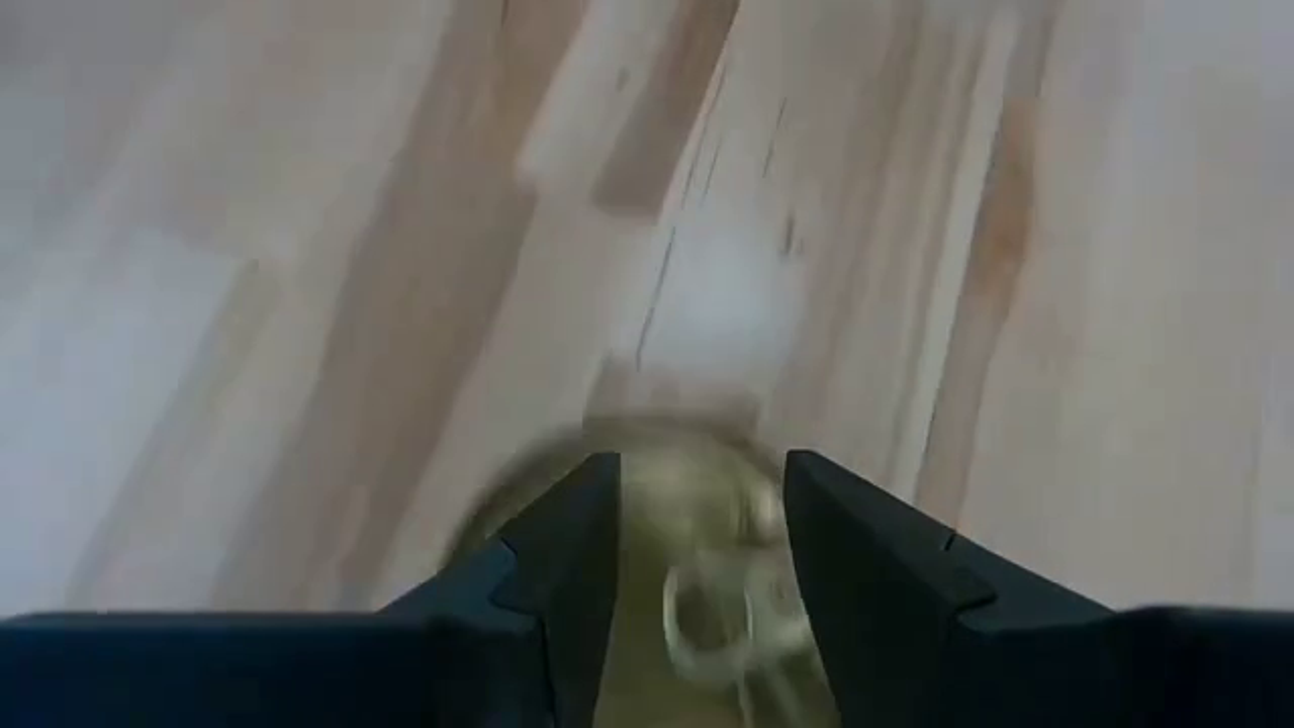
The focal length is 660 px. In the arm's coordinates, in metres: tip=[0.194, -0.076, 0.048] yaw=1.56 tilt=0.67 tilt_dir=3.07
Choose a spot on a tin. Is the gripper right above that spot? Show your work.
Tin: pixel (696, 577)
Where the gripper would land: (681, 517)
Offset right in the picture ≈ 0.003 m
Offset up in the picture ≈ -0.014 m
Picture right, in the arm's axes = (cos(yaw), sin(yaw)) = (cos(1.56), sin(1.56)) = (0.011, 1.000)
Picture up, in the arm's axes = (-sin(yaw), cos(yaw)) = (-1.000, 0.011)
Move = offset right * picture right + offset up * picture up = 0.003 * (0.011, 1.000) + (-0.014) * (-1.000, 0.011) = (0.014, 0.003) m
Goal = tip + move = (0.194, -0.076) + (0.014, 0.003) = (0.208, -0.073) m
Distance to move = sqrt(0.014^2 + 0.003^2) = 0.014 m
Lined up (within 0.02 m)? 0.014 < 0.02, so yes
